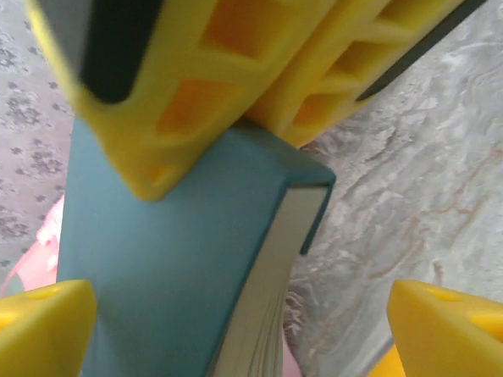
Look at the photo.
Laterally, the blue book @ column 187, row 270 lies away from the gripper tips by 1.1 centimetres left.
